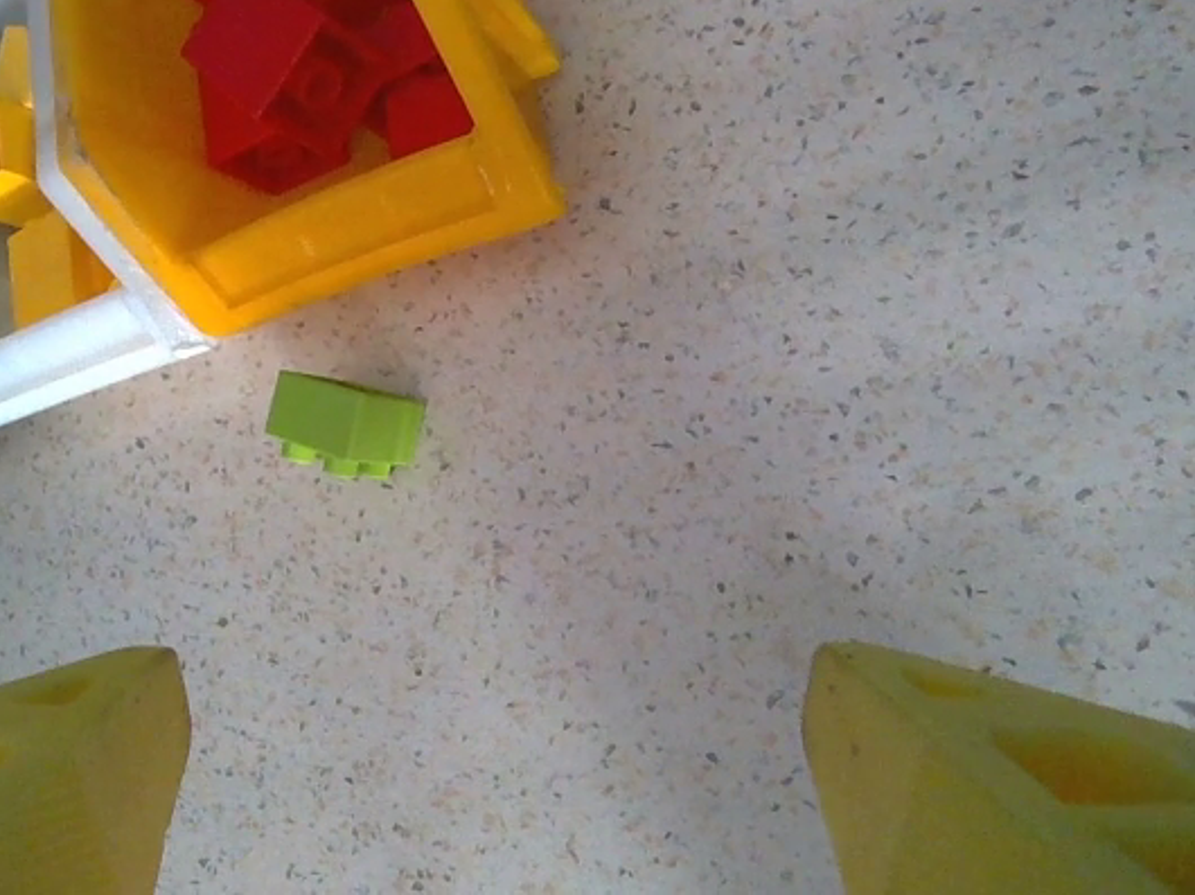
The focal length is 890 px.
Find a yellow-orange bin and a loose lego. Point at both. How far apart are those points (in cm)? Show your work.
Yellow-orange bin: at (366, 231), depth ≈ 23.5 cm
Loose lego: at (346, 422), depth ≈ 23.7 cm
Gap across the image ≈ 5.1 cm
Depth gap = 23.7 - 23.5 = 0.2 cm
Total distance = √(gap across the image² + depth gap²) = √(5.1² + 0.2²) = 5.1 cm
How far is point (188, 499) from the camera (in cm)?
30.4
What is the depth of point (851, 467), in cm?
20.6
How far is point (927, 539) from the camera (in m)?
0.196
